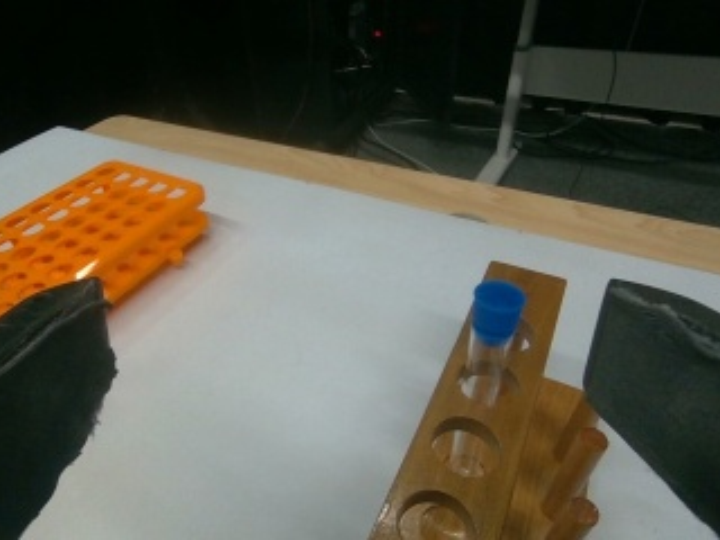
1. Which of these is closer to the viewer: the orange rack at (113, 226) or the blue cap at (498, 295)?
the blue cap
2. How long would the blue cap at (498, 295) be if I held it up to a ruler?
0.8 inches
3. Is the blue cap at (498, 295)'s width bigger than 1 inch? Answer yes or no.
no
